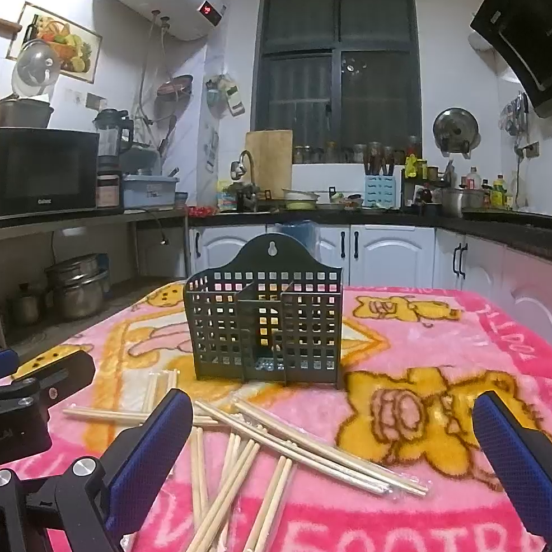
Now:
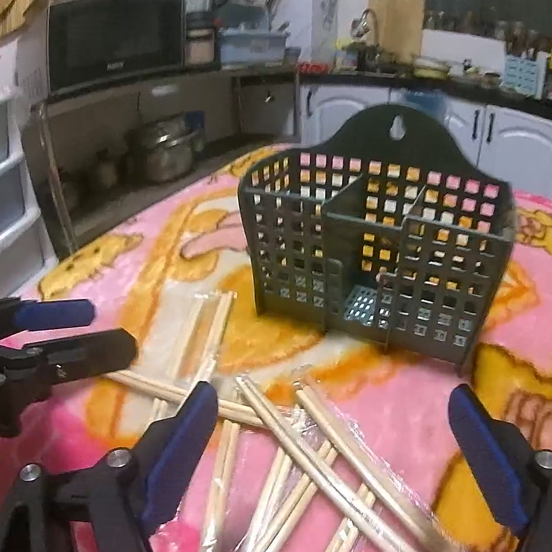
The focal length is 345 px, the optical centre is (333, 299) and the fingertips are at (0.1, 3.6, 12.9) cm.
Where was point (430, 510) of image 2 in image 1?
[335, 446]
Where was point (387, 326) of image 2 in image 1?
[283, 367]
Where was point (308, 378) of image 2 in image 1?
[240, 402]
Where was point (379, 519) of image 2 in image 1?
[305, 452]
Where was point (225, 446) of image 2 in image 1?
[195, 439]
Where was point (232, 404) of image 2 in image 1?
[195, 416]
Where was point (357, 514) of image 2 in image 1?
[290, 451]
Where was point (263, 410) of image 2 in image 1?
[217, 414]
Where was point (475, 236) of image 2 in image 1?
[325, 296]
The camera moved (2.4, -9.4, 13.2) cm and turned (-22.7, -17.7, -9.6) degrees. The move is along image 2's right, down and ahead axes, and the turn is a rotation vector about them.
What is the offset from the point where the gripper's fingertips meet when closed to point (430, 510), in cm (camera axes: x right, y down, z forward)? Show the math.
Same point in image 1: (335, 446)
Lens distortion: too large to triangulate
Estimated depth ~ 15.4 cm
Right of the camera ~ 5.2 cm
Down from the camera ~ 11.3 cm
From the fingertips = (right, down, depth) - fingertips = (5.2, 11.3, 15.4) - (0.1, 3.6, 12.9) = (5.1, 7.7, 2.5) cm
Would closing now pinch that exact spot? no
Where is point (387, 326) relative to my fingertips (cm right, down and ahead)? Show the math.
Same point in image 1: (283, 367)
Lens distortion: small
Without the rotation = (283, 367) rotated by (22.7, 17.7, 9.6) degrees = (392, 228)
Parallax in y = 228 - 326 = -98 px
Pixels from centre = 228 - 299 = -71 px
Depth = (focal length * move down - pixels from centre * move ahead) / parallax = (345 * (-9.4) - (-71) * 13.2) / (-98) = (-3243 - (-937.2)) / (-98) = -2305.8 / (-98) = 23.5 cm
Right of the camera = (x - centre x) * depth / focal length = (387 - 333) * 23.5 / 345 = 3.7 cm
Down from the camera = (y - centre y) * depth / focal length = (326 - 299) * 23.5 / 345 = 1.8 cm
From the fingertips = (right, down, depth) - fingertips = (3.7, 1.8, 23.5) - (0.1, 3.6, 12.9) = (3.6, -1.8, 10.6) cm
Would closing now pinch that exact spot? no
